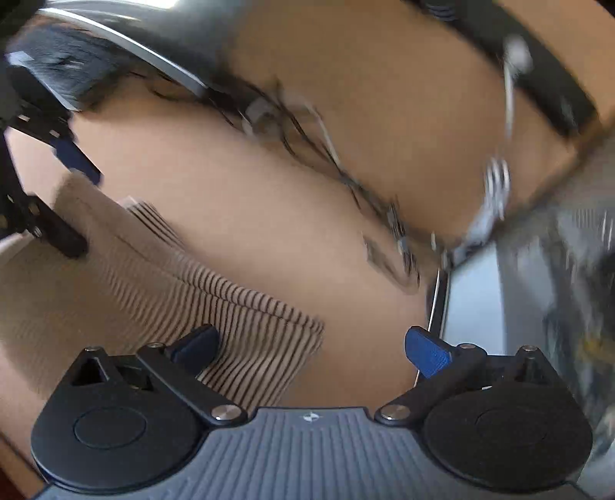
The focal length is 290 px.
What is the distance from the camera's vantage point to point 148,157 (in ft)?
0.890

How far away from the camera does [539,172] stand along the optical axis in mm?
311

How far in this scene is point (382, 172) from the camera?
43.2 cm

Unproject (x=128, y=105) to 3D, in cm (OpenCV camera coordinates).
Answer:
(-26.4, -21.9, 29.9)

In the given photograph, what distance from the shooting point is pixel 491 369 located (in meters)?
0.072

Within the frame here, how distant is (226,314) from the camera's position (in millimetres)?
133

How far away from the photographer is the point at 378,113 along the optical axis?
0.384 m

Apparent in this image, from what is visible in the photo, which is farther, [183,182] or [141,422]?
[183,182]

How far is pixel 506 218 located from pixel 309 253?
26.0 cm

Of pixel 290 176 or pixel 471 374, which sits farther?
pixel 290 176

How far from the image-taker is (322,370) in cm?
24.0

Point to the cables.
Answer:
(308, 127)

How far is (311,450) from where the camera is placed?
0.046 metres

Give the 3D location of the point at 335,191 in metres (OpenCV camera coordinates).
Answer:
(0.030, -0.097, 0.394)

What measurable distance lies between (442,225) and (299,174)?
0.243m

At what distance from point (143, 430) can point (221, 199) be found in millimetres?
273

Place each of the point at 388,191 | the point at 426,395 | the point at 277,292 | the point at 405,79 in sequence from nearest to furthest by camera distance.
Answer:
1. the point at 426,395
2. the point at 277,292
3. the point at 405,79
4. the point at 388,191

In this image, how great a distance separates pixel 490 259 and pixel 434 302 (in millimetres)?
90
